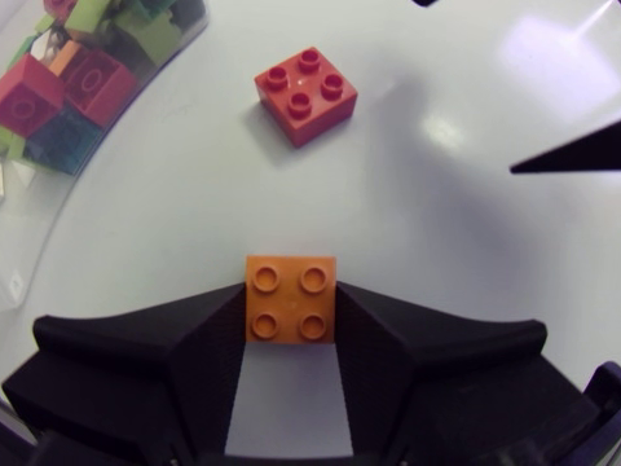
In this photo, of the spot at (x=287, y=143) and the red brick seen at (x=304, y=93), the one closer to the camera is the red brick seen at (x=304, y=93).
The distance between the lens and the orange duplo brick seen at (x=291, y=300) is 0.098 meters.
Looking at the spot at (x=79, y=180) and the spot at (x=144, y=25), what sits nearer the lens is the spot at (x=144, y=25).
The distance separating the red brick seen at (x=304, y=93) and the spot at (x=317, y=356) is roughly 0.106 meters.
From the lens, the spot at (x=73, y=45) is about 0.068 meters away.
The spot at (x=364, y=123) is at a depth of 0.126 meters.
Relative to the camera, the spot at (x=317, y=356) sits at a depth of 0.115 meters.
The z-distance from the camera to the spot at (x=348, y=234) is 0.121 meters.
